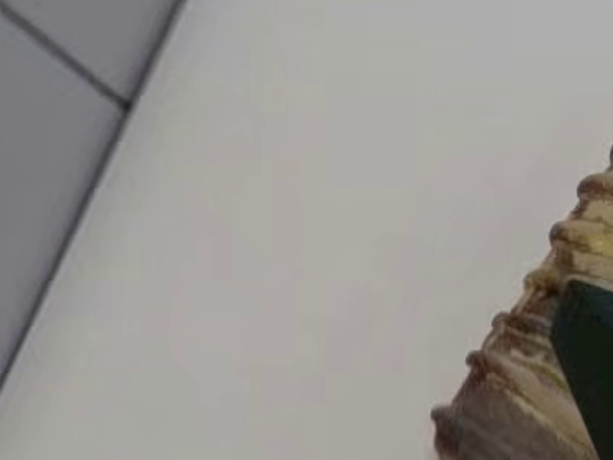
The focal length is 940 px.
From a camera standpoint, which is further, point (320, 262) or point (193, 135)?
point (193, 135)

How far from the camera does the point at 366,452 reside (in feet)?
1.186

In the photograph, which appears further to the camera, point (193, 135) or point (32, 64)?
point (193, 135)

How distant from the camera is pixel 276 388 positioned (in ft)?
1.244

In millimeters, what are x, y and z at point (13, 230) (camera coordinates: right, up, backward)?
(-129, 0, -401)

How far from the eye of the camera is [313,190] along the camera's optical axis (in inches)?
15.70

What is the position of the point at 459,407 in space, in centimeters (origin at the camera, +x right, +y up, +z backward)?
(5.0, -6.0, -31.9)

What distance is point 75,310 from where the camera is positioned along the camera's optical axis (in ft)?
1.375

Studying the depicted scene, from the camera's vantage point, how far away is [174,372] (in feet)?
1.297

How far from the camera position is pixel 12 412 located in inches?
16.35

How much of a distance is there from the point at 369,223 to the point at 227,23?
118 mm

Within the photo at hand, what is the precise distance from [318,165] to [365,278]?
0.175ft

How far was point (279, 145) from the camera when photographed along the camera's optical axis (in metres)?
0.409

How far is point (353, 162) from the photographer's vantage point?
39.6 centimetres

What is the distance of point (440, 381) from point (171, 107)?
0.175 m

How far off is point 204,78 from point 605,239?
196 mm

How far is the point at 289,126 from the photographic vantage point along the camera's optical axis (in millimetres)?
410

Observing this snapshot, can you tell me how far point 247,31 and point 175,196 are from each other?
8.0 cm

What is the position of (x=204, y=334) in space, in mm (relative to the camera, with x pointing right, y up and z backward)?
(-44, -45, -396)
